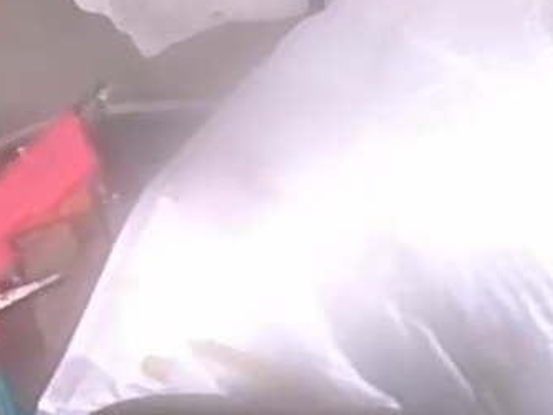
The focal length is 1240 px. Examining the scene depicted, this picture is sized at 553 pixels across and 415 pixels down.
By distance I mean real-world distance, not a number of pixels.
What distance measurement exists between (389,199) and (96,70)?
2.313ft

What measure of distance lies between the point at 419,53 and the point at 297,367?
17.2cm

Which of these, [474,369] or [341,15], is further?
[341,15]

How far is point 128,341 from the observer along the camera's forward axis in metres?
0.63

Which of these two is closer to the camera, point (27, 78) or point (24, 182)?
point (24, 182)

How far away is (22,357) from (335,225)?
0.18m

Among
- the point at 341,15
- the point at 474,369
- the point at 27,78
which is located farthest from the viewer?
the point at 27,78

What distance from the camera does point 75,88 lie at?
4.149ft

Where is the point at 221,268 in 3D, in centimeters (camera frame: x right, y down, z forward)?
(-2.8, 3.1, 62.8)

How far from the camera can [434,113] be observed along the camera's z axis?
61.2cm

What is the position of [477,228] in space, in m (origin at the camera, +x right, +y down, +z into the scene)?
(0.097, 0.010, 0.597)

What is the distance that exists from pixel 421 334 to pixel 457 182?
78 mm

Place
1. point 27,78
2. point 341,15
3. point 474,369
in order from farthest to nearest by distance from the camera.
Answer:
point 27,78
point 341,15
point 474,369

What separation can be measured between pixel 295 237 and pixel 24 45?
71.0 cm

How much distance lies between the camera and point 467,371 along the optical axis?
0.61m

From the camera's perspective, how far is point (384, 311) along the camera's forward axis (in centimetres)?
61.9

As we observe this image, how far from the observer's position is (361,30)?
26.11 inches

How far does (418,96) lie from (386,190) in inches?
2.02

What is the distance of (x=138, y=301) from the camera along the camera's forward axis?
0.63 meters

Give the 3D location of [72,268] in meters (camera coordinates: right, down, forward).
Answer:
(-0.108, 0.032, 0.661)

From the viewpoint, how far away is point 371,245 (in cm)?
61.6

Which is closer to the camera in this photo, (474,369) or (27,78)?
(474,369)

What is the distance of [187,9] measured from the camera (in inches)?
43.33
